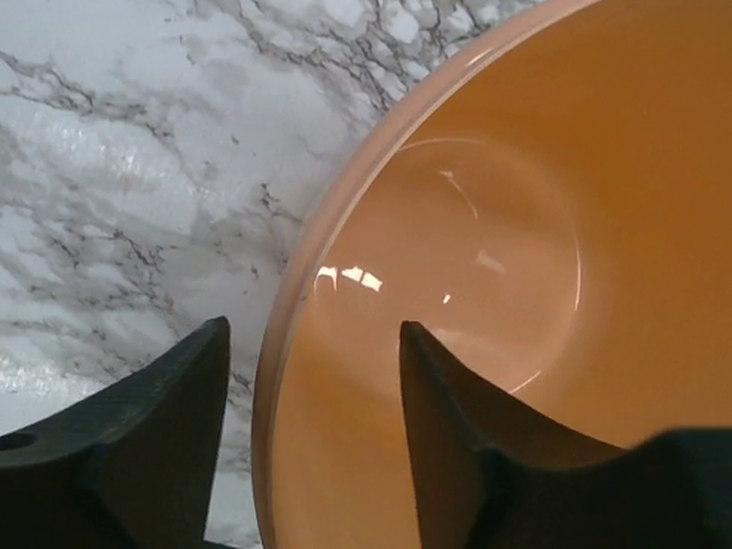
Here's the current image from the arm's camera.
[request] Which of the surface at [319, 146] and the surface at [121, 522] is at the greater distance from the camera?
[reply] The surface at [319, 146] is deeper.
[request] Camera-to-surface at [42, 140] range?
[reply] 31.8 centimeters from the camera.
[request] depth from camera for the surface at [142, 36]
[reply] 33.4 centimeters, roughly.
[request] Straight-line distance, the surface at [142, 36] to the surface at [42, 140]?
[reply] ~8.4 centimeters
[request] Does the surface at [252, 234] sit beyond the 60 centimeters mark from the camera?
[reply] no
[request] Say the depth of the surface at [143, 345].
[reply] I'd say 34.4 centimeters.
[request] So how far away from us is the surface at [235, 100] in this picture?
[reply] 35.5 centimeters, roughly.
